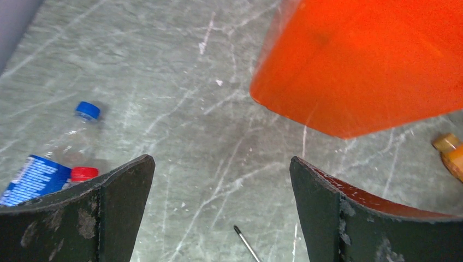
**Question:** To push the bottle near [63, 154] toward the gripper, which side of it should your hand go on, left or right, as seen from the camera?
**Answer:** Left.

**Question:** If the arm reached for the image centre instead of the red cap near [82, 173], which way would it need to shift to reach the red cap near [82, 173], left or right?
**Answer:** Left.

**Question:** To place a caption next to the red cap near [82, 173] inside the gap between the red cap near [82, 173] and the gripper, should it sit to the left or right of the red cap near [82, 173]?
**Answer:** Right.

